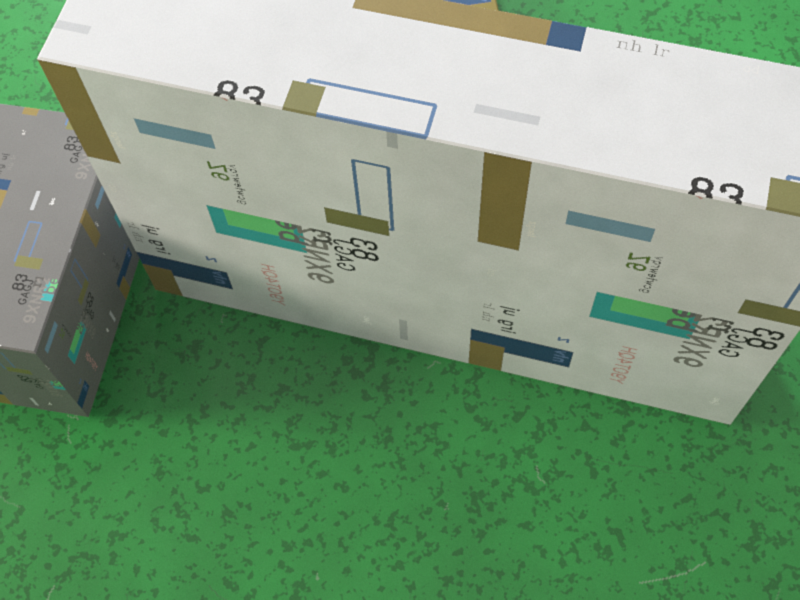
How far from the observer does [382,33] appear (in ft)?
1.28

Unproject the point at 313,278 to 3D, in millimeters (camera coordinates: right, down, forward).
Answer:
(-39, -10, 493)

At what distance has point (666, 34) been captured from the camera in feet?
2.03

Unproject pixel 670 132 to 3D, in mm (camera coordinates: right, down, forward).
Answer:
(91, -57, 367)

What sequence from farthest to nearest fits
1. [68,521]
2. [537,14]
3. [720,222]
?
1. [537,14]
2. [68,521]
3. [720,222]

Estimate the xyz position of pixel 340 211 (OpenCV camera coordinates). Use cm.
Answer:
(-2.4, -3.5, 43.1)

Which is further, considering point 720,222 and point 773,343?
point 773,343

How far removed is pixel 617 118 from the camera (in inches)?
14.58

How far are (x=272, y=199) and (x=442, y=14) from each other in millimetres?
102

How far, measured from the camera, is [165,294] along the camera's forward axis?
55.5cm

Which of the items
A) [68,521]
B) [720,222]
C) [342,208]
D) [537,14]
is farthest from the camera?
[537,14]

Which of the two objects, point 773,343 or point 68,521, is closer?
point 773,343

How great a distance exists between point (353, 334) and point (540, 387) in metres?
0.10

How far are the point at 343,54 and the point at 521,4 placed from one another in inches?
10.85

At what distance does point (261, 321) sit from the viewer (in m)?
0.55

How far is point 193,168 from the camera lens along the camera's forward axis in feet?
1.41

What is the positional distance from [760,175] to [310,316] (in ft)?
0.80

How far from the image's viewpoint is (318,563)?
19.42 inches

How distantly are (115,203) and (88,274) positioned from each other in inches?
1.65

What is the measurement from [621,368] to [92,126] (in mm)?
250

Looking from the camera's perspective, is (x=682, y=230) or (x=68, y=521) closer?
(x=682, y=230)

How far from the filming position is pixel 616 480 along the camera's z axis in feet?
1.66

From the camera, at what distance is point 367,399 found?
1.730ft
